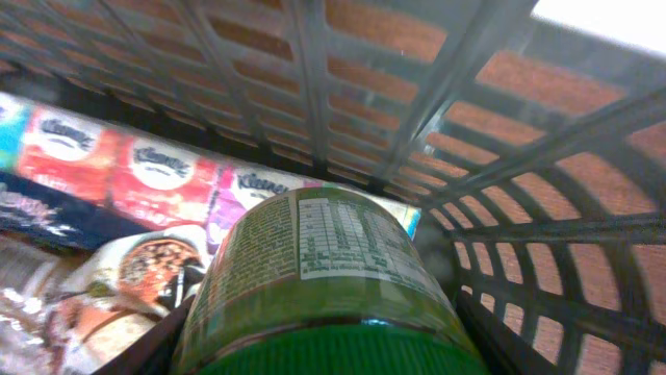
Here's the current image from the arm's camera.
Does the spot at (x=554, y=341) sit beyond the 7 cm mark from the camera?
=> Yes.
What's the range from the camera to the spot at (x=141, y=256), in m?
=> 0.172 m.
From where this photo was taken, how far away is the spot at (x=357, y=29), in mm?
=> 76 mm.
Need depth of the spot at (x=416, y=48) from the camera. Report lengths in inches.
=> 2.9 in.
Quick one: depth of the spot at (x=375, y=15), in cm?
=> 7.0 cm.
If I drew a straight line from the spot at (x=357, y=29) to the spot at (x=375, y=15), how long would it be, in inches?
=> 0.3 in.
